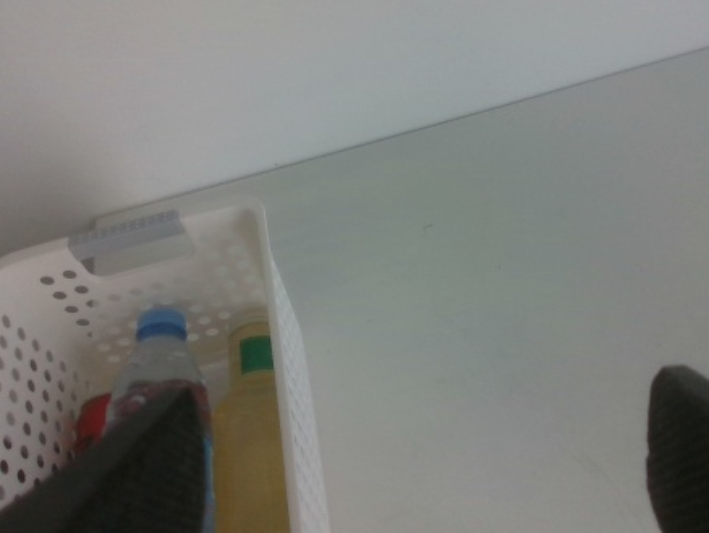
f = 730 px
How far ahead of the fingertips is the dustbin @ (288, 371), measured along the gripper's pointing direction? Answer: Measured along the approach axis, the fingertips are short of the dustbin @ (288, 371) by 26.6 centimeters.
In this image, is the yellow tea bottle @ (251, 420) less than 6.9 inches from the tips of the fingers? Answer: No.
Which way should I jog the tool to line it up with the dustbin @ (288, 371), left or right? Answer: Relative to the gripper, the dustbin @ (288, 371) is on the left.
